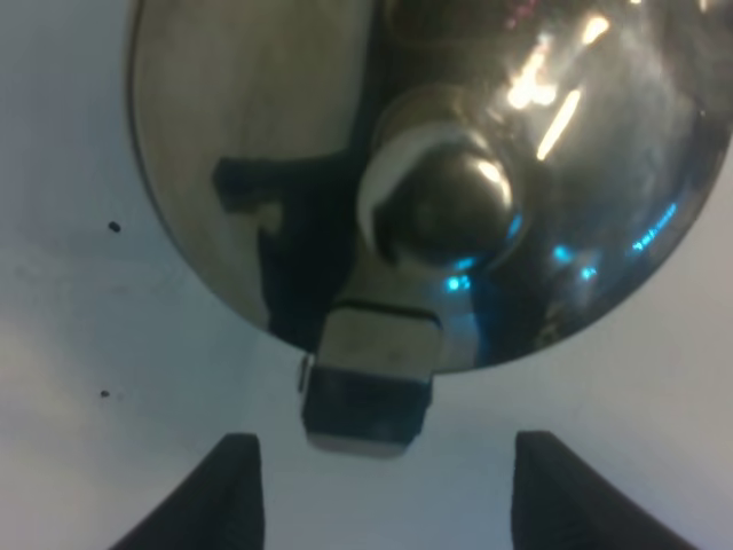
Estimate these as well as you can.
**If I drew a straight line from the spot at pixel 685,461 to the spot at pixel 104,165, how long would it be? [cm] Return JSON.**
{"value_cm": 20.3}

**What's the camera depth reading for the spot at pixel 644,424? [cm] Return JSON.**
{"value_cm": 22.5}

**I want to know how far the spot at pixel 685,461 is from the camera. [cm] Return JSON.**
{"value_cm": 23.3}

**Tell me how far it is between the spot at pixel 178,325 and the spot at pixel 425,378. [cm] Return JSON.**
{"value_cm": 12.6}

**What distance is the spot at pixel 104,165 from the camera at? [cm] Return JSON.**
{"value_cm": 18.5}

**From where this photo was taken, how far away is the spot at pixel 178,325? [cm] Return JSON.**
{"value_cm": 21.1}

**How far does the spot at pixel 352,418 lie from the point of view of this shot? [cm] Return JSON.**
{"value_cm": 10.7}

